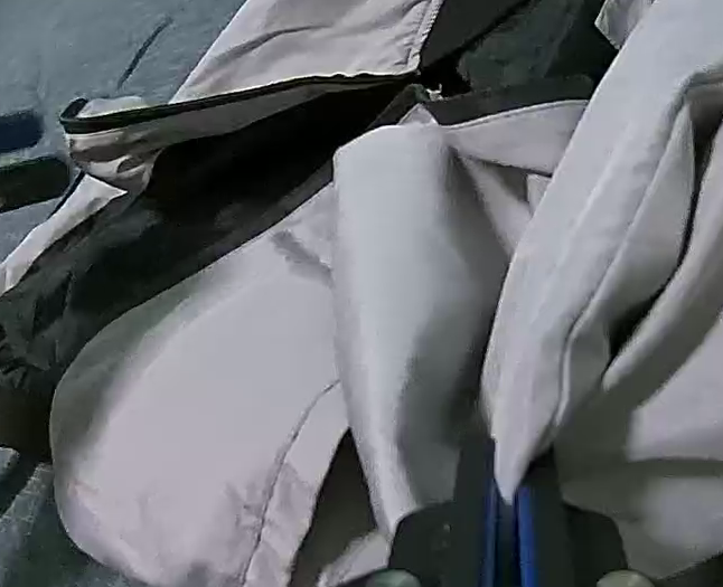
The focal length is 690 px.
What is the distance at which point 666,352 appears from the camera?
0.390 ft

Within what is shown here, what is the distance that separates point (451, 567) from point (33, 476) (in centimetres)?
37.0

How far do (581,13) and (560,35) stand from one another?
12 mm

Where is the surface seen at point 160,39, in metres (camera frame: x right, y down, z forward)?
(-0.183, -0.217, 0.560)

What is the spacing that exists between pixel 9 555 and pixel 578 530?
0.383 metres

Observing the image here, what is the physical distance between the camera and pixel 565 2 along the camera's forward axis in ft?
0.794

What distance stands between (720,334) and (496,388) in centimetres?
4.4

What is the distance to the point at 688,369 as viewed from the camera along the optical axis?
12.0 cm

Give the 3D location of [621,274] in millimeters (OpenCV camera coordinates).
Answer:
(45, -3, 114)

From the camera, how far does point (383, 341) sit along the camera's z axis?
13.7cm

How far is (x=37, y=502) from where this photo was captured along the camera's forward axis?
1.194 ft

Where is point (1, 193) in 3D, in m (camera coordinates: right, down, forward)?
(-0.143, -0.037, 0.243)

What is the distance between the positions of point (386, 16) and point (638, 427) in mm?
245

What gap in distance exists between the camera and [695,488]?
121 mm

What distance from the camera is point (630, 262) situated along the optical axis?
0.373 feet

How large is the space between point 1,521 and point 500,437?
1.249 ft

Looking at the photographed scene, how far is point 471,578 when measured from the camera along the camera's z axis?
0.083 metres

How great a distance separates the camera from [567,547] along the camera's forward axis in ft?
0.286
